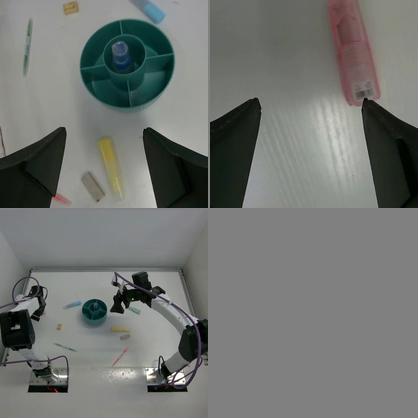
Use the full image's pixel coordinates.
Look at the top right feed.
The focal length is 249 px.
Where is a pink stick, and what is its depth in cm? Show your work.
Location: (352, 48)
Edge pixels: (335, 51), (369, 44)
Size in the image = sqrt((369 - 335)^2 + (51 - 44)^2) = 35 px
True size: about 2.5 cm
Distance from the camera = focal length * true size / size in the image = 249 * 2.5 / 35 = 17.8 cm
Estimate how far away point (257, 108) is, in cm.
14.6
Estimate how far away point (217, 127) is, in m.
0.099
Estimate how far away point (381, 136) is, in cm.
10.3
